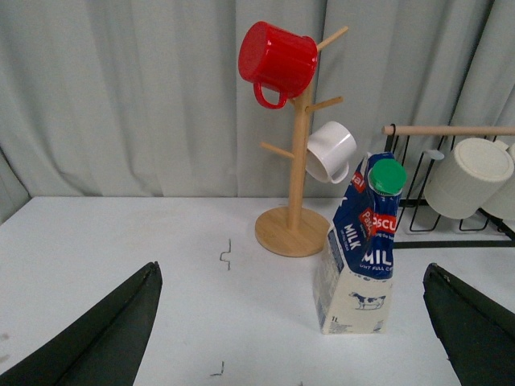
Consider two claims. First: the white mug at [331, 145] is farther from the lens than the green cap at [387, 177]. Second: the green cap at [387, 177] is farther from the lens than the white mug. Which one is wrong, the second claim or the first claim?
A. the first claim
B. the second claim
B.
Compared with the white mug, does the wooden mug tree have more room between it and the photo's top edge?
A. no
B. yes
B.
Does dragging the milk carton at [355, 273] leftward take it away from the middle of the image?
A. yes
B. no
B.
If the gripper swept sideways toward the wooden mug tree, which of its sides, left or right, would the gripper reach first, as seen from the camera?
A. right
B. left
B.
If the cup slid steadily leftward across the picture while the green cap at [387, 177] stayed put, would their side-to-side gap shrink at first?
A. yes
B. no
B.
Which side border of the image, right or left, has more space between it and the green cap at [387, 177]?
A. right
B. left
B.
